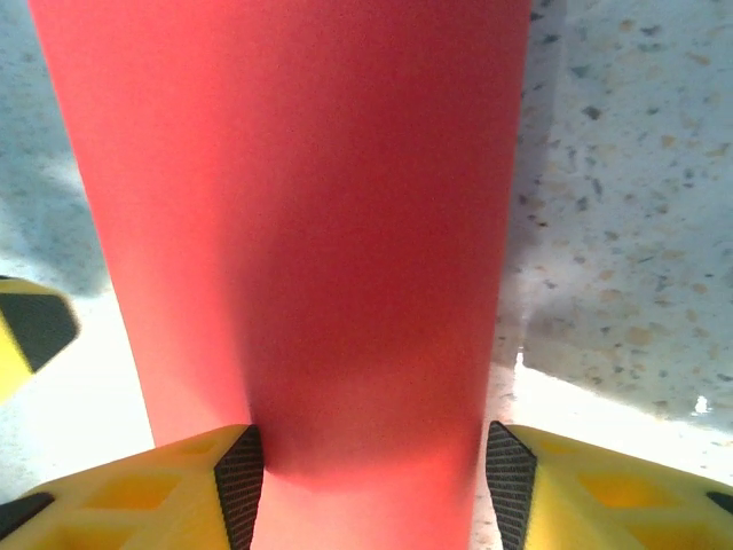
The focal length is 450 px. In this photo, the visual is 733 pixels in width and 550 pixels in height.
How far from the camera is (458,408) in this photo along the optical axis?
0.284 feet

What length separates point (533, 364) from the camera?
104 millimetres

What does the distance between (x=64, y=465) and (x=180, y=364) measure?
0.260 metres

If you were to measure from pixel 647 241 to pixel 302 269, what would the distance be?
0.212ft

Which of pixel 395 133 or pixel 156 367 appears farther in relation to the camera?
pixel 156 367

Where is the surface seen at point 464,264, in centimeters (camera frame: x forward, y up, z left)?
(7.2, 0.3, -1.5)

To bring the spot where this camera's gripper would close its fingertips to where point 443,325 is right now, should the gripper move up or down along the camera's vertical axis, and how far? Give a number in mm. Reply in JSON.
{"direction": "up", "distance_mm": 27}

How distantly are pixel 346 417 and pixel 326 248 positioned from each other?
3.3 cm

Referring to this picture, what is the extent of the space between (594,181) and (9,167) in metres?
0.212

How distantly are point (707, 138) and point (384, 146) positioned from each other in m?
0.056

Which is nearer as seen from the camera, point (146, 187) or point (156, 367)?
point (146, 187)

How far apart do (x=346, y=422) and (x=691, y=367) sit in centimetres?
6.9

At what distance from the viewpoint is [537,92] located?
0.083 meters

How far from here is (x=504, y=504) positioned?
83 mm

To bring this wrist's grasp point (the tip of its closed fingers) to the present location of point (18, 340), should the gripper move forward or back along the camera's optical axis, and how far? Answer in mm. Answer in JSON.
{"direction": "forward", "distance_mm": 48}

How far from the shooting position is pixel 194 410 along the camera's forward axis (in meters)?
0.105

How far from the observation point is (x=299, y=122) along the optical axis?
5.9 centimetres

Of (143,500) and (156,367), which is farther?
(156,367)

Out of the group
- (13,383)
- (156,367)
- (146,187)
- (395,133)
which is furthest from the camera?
(13,383)

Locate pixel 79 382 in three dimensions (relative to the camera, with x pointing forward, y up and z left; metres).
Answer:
(0.226, -0.052, 0.147)

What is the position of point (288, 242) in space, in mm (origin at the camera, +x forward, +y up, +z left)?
(66, 5, 12)

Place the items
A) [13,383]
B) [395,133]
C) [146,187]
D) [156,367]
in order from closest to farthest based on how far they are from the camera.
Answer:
[395,133]
[146,187]
[156,367]
[13,383]

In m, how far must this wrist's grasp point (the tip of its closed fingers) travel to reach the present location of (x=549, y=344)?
0.045

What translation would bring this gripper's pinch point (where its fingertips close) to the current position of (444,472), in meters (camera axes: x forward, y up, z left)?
(0.001, -0.006, -0.015)

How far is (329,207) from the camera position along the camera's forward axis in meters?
0.063

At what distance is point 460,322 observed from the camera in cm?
7.7

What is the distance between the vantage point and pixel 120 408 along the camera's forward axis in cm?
21.5
